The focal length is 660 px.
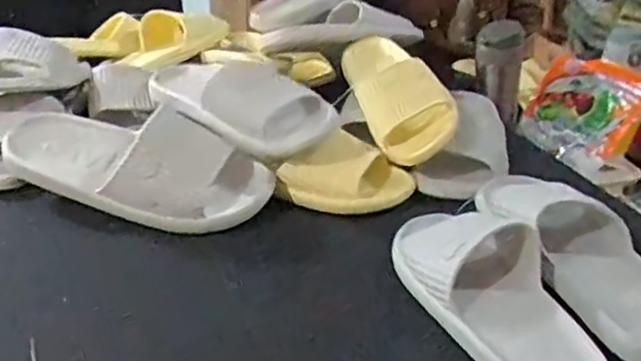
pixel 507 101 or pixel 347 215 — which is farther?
pixel 507 101

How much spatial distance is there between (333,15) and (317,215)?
1.351 ft

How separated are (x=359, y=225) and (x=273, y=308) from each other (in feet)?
0.42

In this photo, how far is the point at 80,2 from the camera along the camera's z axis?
134.6 cm

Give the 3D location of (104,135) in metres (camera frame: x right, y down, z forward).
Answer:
(-0.236, -0.049, 0.733)

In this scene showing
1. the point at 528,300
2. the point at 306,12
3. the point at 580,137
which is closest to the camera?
the point at 528,300

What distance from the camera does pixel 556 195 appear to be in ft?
2.21

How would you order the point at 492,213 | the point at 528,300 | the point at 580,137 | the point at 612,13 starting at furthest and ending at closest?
1. the point at 612,13
2. the point at 580,137
3. the point at 492,213
4. the point at 528,300

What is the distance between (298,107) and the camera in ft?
2.52

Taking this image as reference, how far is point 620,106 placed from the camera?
910mm

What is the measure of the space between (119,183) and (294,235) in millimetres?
191

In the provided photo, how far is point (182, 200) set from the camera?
68.6 cm

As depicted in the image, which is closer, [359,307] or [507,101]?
[359,307]

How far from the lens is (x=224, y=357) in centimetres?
72.6

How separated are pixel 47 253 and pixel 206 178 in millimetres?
212

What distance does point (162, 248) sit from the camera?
2.432 feet

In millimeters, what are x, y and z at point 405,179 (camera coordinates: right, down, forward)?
(98, -1, 757)

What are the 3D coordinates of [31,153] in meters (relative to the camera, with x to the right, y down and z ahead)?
(-0.312, -0.029, 0.726)

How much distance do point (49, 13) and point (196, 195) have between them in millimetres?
852

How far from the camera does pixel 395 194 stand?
0.74 m

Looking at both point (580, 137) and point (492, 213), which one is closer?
point (492, 213)

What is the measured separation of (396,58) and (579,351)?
1.451 ft

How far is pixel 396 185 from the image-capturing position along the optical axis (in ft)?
2.47
